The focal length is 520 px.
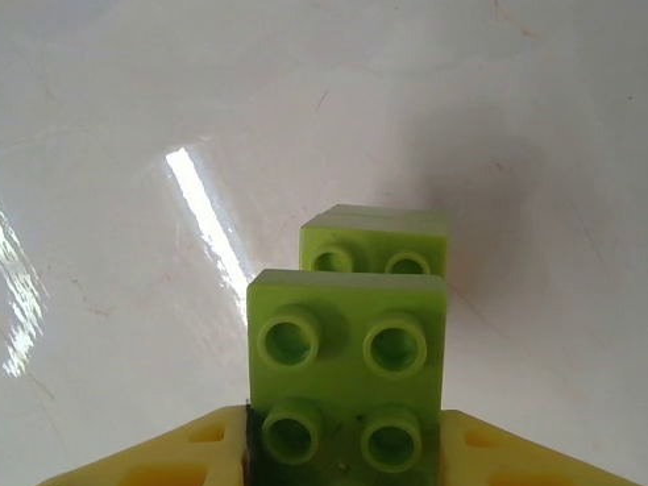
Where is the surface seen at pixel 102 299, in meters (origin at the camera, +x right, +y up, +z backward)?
(-0.094, -0.024, -0.221)

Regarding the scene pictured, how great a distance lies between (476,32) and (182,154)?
4.46 inches

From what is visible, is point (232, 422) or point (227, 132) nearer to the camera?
point (232, 422)

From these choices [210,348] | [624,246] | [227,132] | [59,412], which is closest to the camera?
[624,246]

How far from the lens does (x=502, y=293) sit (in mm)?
180

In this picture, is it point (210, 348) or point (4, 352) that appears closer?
point (210, 348)

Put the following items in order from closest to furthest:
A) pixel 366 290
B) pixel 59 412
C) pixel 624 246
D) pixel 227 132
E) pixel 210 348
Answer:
pixel 366 290, pixel 624 246, pixel 227 132, pixel 210 348, pixel 59 412

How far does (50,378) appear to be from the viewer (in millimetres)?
236

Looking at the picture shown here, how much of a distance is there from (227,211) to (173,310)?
4.9cm

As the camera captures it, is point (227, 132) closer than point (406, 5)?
No

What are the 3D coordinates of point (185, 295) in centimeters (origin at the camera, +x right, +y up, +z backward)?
(-5.6, -2.1, -21.1)

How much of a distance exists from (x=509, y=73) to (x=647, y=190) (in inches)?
2.29

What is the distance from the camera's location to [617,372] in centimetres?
17.6

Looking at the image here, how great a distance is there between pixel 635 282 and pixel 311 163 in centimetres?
11.8

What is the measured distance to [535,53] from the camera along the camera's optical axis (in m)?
0.163

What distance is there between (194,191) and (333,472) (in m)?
0.139

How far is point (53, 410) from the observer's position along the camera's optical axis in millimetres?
240

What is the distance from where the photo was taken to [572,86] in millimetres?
162

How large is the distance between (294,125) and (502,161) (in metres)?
0.073

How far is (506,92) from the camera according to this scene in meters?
0.167

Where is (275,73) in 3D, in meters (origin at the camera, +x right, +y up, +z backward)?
(-0.017, 0.060, -0.184)

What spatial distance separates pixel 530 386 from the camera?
0.184 meters

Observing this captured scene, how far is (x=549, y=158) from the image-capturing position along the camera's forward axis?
0.550ft
